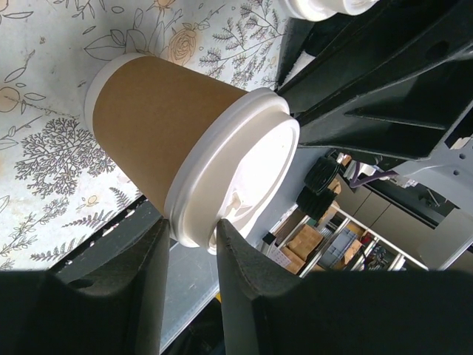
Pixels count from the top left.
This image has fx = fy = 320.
The white lid at (245,147) — left of the gripper or not?
1) No
2) Yes
Answer:
1)
fingertips to the white lid at (245,147), forward component along the gripper's pointing direction only?
Answer:
0.012 m
